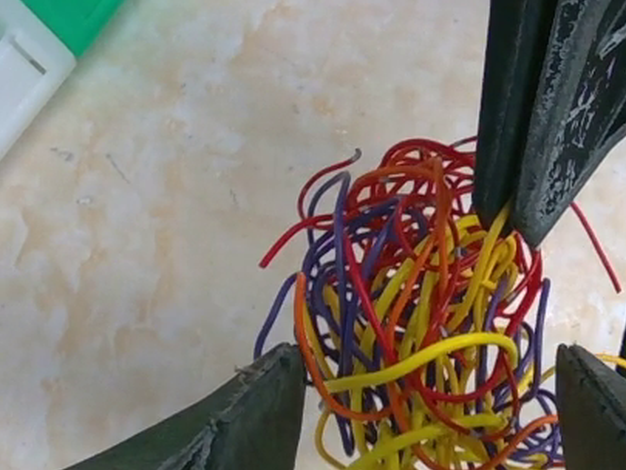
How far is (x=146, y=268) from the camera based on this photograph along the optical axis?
0.336 metres

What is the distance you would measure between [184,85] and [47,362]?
0.152m

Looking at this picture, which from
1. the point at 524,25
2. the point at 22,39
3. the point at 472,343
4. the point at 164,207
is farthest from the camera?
the point at 164,207

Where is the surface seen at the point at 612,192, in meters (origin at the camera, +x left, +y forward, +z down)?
(-0.183, 0.386, -0.027)

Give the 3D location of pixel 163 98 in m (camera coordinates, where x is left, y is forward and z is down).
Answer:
(0.074, 0.363, -0.069)

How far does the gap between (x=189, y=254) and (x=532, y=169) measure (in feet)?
0.805

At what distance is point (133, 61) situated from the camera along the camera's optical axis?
36.7 centimetres

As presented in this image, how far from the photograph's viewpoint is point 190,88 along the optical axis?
366 millimetres

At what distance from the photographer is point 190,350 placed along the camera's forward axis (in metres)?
0.326

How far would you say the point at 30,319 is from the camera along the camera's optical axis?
0.321 m

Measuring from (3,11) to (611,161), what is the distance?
1.064ft

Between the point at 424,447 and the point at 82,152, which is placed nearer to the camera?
the point at 424,447

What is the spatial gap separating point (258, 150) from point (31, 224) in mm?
112

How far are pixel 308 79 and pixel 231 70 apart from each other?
0.134 ft

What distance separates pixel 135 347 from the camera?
0.324 m

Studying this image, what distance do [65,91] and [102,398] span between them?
0.151 m

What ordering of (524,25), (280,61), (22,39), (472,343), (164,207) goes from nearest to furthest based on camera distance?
1. (524,25)
2. (472,343)
3. (22,39)
4. (164,207)
5. (280,61)

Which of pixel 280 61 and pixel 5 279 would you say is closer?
pixel 5 279

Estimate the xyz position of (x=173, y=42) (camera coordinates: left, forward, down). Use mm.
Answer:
(70, 373, -100)

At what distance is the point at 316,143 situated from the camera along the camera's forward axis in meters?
0.368

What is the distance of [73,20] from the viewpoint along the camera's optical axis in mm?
326

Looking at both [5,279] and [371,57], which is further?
[371,57]

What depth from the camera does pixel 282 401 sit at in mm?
128
